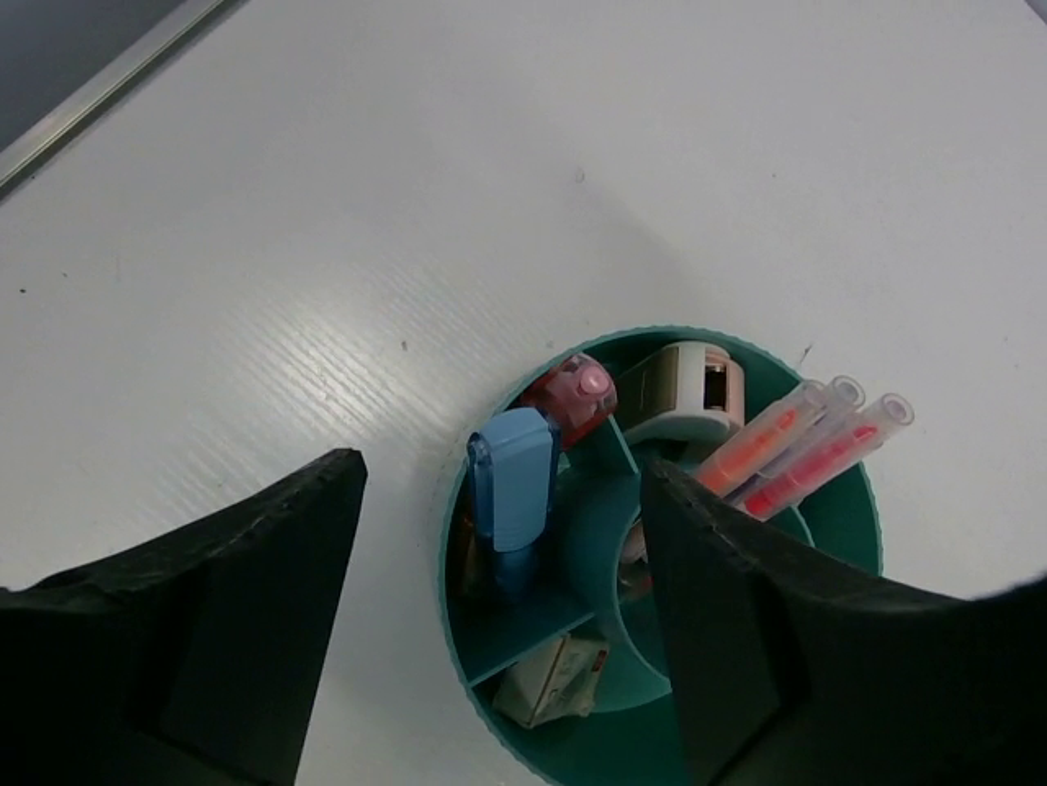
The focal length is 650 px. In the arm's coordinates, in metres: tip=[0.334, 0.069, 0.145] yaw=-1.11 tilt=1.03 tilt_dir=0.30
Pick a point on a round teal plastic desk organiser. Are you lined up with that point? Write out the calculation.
Round teal plastic desk organiser: at (627, 744)
Where the gripper would land if it went straight down: (474, 472)
Offset right in the picture ≈ 0.066 m
Offset up in the picture ≈ -0.096 m
Picture right, in the arm's axes = (cos(yaw), sin(yaw)) = (cos(-1.11), sin(-1.11)) = (0.445, -0.896)
Picture up, in the arm's axes = (-sin(yaw), cos(yaw)) = (0.896, 0.445)
Move = offset right * picture right + offset up * picture up = 0.066 * (0.445, -0.896) + (-0.096) * (0.896, 0.445) = (-0.057, -0.102) m
Target = tip + move = (0.334, 0.069) + (-0.057, -0.102) = (0.277, -0.033) m
Distance to move = sqrt((-0.057)^2 + (-0.102)^2) = 0.117 m
Lined up (within 0.02 m)? 0.117 >= 0.02, so no
